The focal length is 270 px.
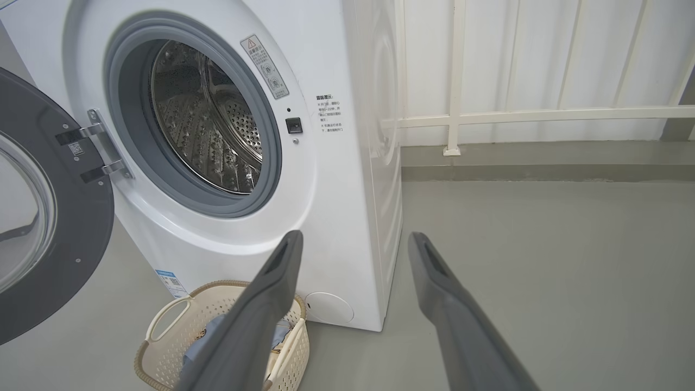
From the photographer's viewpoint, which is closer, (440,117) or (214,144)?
(214,144)

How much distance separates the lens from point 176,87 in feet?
1.783

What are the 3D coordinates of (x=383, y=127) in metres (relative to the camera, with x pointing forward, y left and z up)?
(0.468, -0.066, 0.119)

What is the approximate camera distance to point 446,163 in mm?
1008

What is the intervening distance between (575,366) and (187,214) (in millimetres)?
764

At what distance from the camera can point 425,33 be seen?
0.906 m

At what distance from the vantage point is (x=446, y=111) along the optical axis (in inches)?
39.95

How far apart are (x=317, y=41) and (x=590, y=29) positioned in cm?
104.0

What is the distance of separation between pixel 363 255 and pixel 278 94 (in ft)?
0.894

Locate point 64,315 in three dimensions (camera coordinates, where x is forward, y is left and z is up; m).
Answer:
(0.737, 0.831, -0.356)

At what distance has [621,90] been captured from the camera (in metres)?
0.866

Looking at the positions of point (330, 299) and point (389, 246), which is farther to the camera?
point (389, 246)

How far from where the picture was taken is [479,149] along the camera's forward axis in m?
1.078

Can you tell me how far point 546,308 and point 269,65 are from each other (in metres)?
0.675

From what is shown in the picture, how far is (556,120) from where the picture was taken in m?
0.935

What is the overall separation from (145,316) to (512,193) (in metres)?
1.169

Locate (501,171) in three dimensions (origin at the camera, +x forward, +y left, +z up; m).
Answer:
(0.950, -0.562, 0.086)

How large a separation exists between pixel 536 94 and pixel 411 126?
17.80 inches

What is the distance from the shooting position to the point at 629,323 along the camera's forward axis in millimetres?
469

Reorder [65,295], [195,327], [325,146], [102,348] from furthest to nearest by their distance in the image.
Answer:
[102,348] → [195,327] → [65,295] → [325,146]

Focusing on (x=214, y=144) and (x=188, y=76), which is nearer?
(x=188, y=76)

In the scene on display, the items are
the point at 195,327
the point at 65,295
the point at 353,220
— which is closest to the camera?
the point at 353,220

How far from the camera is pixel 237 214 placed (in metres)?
0.488
